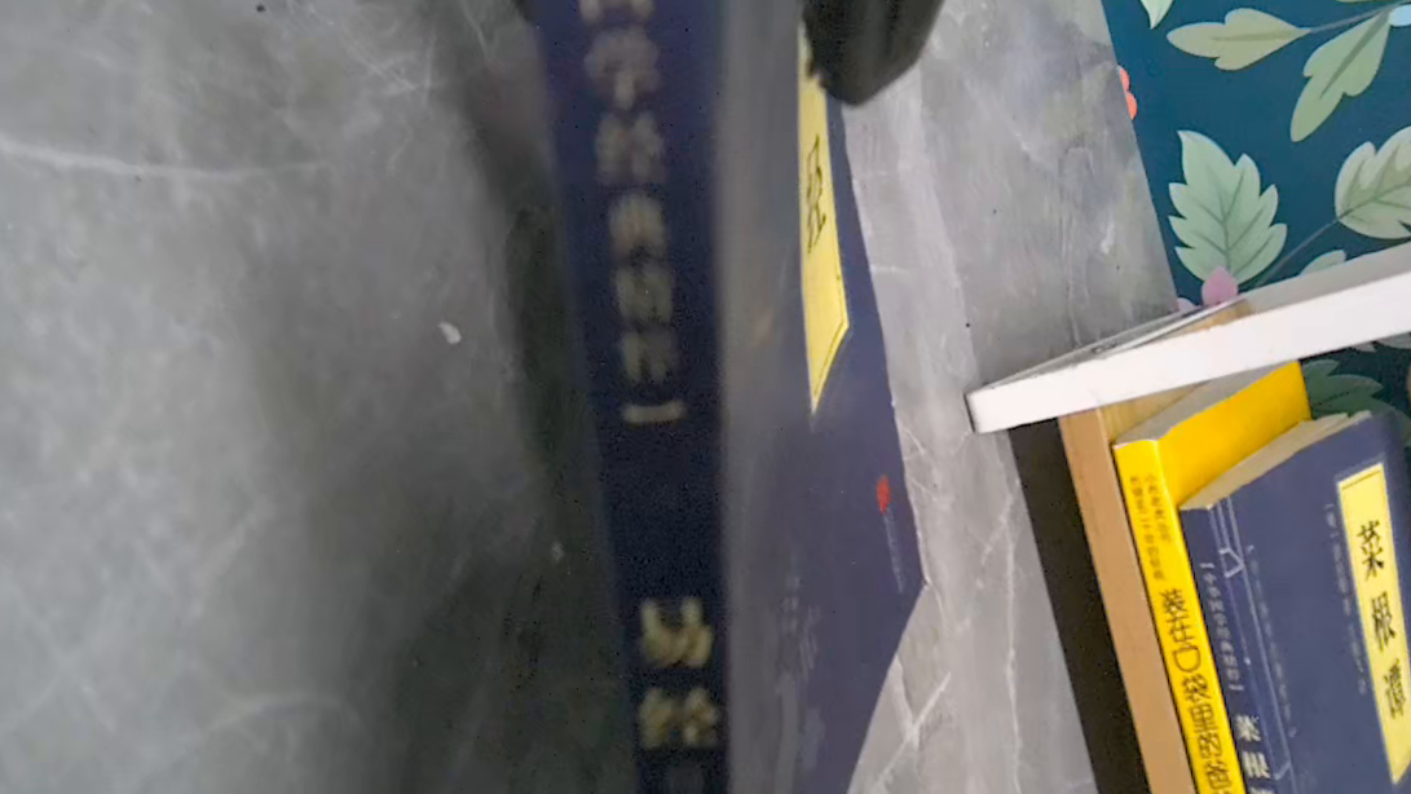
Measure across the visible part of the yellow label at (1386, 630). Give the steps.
True span ≈ 9.0 cm
Edge pixels: (1360, 472), (1409, 764)
Apparent span = √((1409 - 1360)² + (764 - 472)²) = 296 px
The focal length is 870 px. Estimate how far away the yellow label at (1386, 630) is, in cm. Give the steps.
Depth = focal length × true span / apparent span = 870 × 9.0 / 296 = 26.5 cm
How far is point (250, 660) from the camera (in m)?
0.115
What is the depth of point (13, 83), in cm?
10.9
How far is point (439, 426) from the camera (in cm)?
14.1
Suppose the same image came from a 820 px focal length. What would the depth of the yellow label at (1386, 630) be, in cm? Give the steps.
Depth = focal length × true span / apparent span = 820 × 9.0 / 296 = 24.9 cm
